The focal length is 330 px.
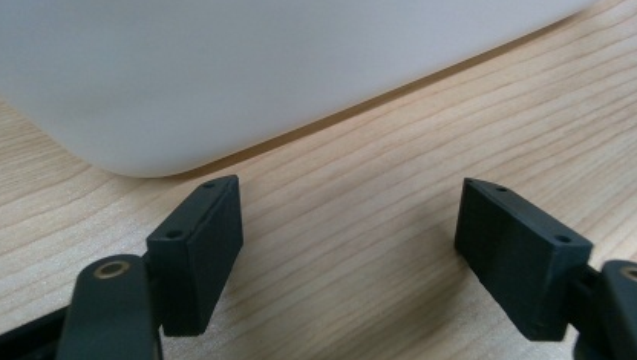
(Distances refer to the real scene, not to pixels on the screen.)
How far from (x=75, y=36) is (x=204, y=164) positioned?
52mm

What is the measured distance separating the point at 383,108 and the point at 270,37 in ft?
0.210

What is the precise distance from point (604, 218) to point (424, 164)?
6.1 cm

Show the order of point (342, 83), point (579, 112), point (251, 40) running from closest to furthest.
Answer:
point (251, 40) < point (342, 83) < point (579, 112)

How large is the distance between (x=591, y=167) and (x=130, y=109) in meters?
0.153

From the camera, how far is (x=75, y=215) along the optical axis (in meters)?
0.109

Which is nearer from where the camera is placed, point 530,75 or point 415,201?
point 415,201

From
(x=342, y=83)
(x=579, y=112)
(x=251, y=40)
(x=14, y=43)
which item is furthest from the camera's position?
(x=579, y=112)

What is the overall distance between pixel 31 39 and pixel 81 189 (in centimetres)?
6.7

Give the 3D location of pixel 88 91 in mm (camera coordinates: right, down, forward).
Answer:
(-52, -20, 74)

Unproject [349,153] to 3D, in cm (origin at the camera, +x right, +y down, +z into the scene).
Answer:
(1.2, -1.0, 12.3)

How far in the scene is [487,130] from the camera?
0.129 meters

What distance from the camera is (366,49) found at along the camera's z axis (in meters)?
0.102

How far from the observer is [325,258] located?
0.105 metres

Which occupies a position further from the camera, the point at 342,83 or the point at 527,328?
the point at 342,83

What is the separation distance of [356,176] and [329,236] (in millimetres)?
24

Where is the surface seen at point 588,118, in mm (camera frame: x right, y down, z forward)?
(108, -25, 133)

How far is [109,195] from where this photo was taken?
113 millimetres

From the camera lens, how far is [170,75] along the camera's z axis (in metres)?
0.079

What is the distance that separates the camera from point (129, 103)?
8.0cm

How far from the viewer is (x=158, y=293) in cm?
6.4

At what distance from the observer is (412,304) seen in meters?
0.099

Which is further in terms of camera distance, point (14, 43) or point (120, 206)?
point (120, 206)
